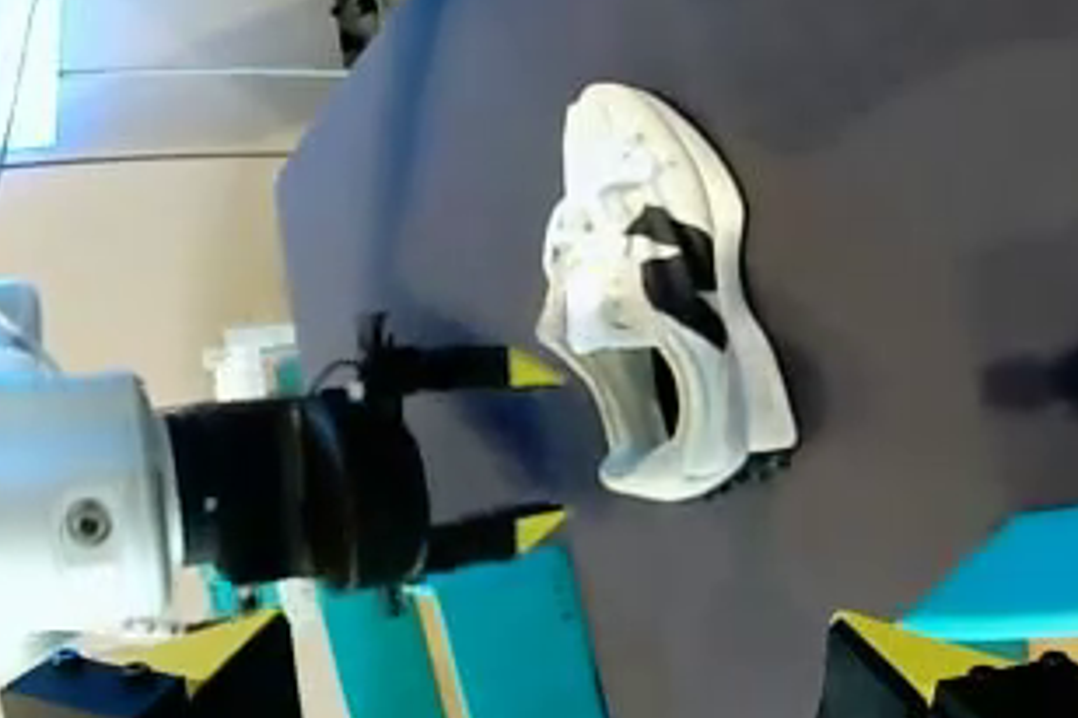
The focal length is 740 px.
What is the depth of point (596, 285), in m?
0.43
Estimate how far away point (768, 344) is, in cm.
46.0
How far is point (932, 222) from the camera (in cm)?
36.8
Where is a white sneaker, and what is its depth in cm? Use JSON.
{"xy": [649, 320], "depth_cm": 41.7}
